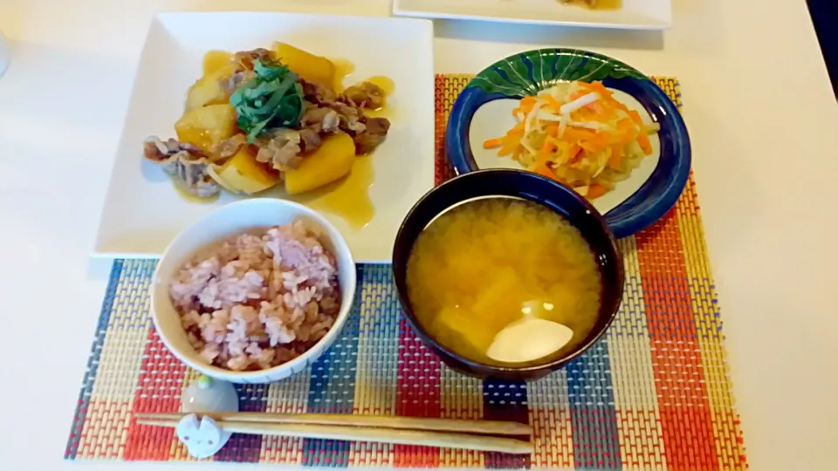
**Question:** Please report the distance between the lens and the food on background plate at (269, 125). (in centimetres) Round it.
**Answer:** around 57 centimetres

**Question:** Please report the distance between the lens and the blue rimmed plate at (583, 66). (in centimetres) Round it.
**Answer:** around 60 centimetres

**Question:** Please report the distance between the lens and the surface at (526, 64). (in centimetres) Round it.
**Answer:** around 60 centimetres

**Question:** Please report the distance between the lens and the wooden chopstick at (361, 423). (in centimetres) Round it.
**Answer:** around 49 centimetres

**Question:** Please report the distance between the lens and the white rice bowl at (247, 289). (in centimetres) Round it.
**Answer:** around 49 centimetres

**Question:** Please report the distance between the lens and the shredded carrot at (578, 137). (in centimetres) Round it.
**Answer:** around 57 centimetres

